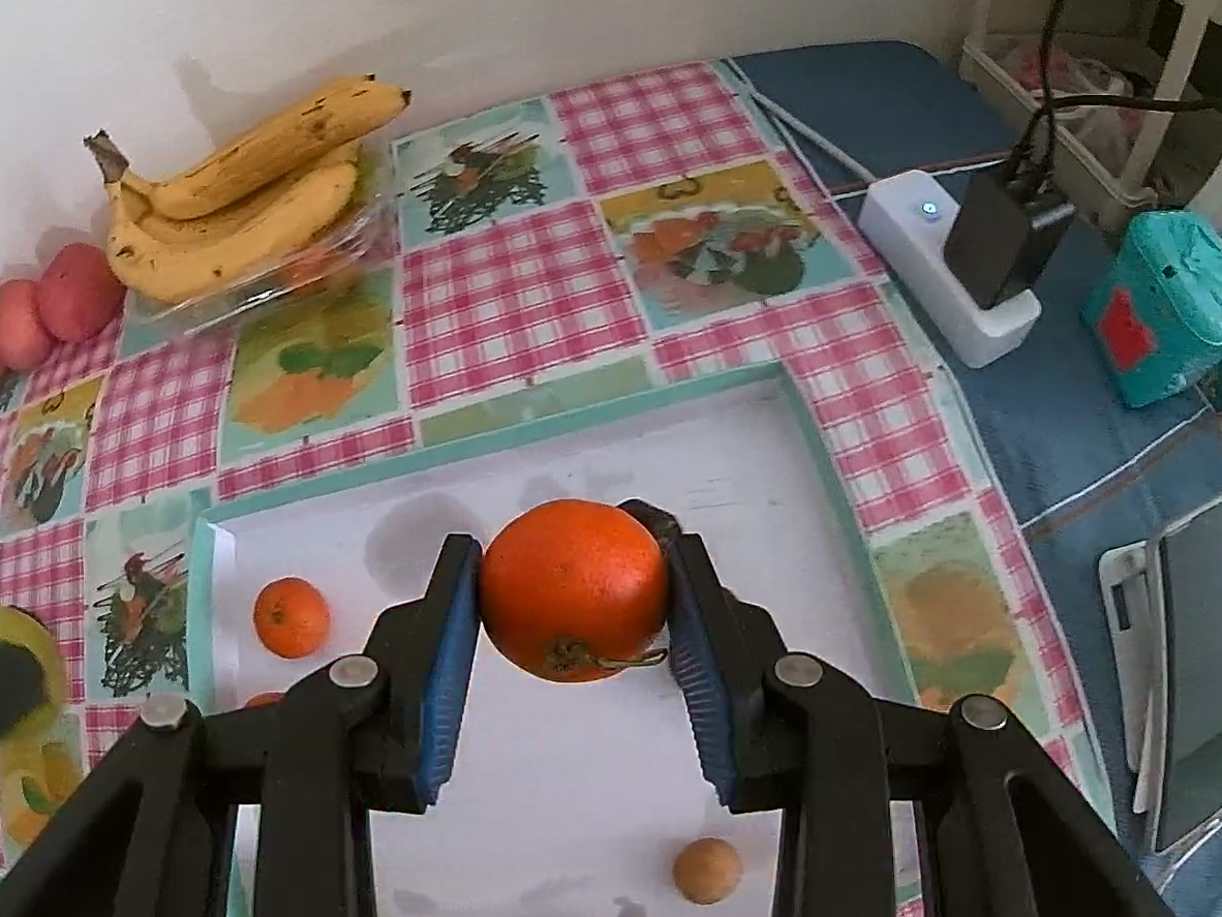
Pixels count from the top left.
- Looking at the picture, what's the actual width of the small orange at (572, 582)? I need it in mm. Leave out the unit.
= 33
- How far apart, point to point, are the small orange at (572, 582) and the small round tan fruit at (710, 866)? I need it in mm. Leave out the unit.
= 164
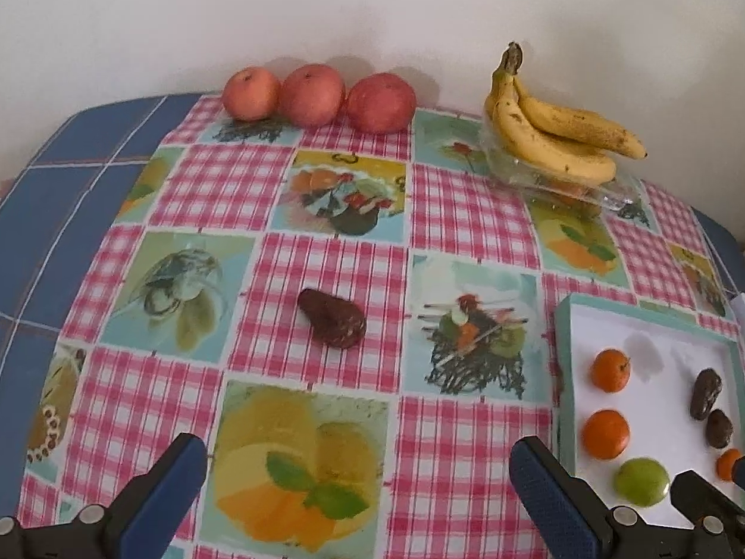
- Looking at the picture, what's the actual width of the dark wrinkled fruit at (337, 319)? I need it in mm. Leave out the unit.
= 32
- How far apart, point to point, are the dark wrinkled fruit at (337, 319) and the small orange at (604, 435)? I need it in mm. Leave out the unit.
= 209
